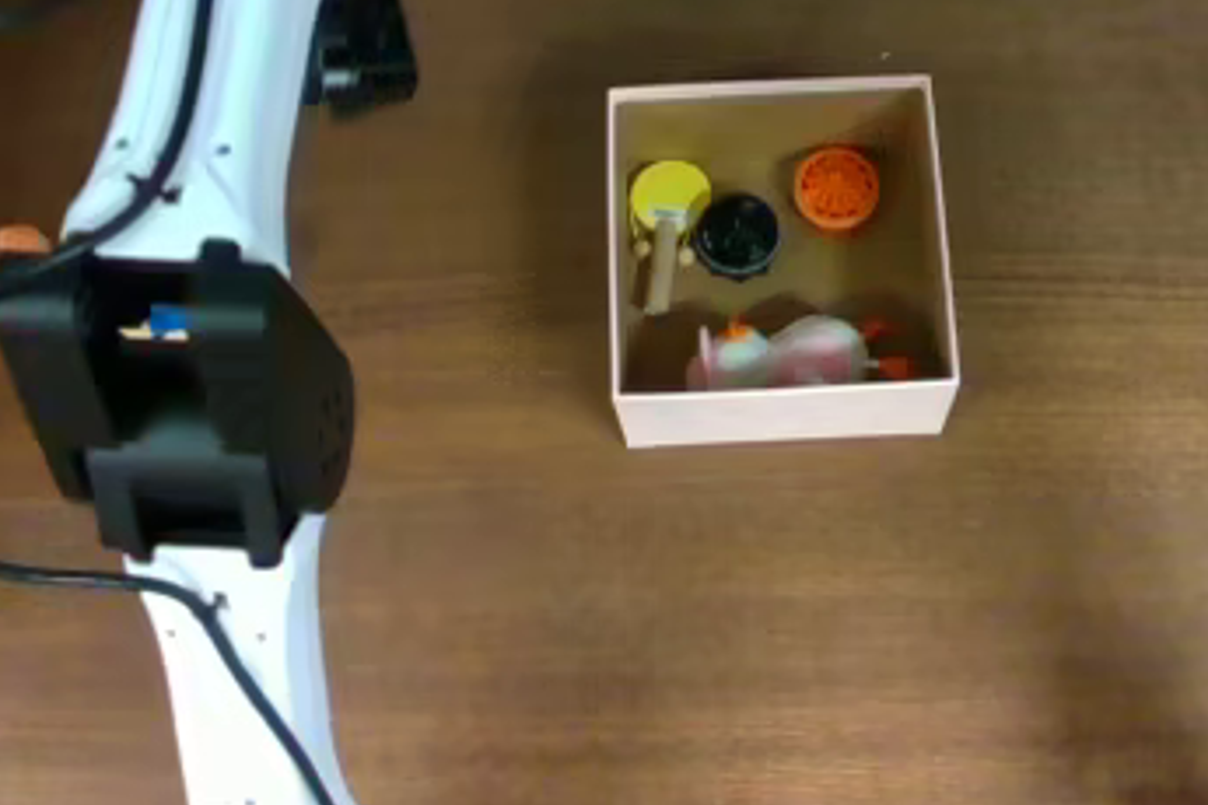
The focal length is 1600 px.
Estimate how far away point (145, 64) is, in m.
0.551
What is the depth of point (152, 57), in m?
0.552
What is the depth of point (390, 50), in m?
0.769
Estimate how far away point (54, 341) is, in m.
0.518
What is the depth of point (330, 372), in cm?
58.1
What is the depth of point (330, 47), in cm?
74.2
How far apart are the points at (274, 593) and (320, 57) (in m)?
0.266
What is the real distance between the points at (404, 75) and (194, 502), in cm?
26.9
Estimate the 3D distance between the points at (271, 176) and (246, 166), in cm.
2.1
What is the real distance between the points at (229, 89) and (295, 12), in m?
0.050
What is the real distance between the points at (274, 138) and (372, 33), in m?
0.213
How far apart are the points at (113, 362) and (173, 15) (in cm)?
12.6
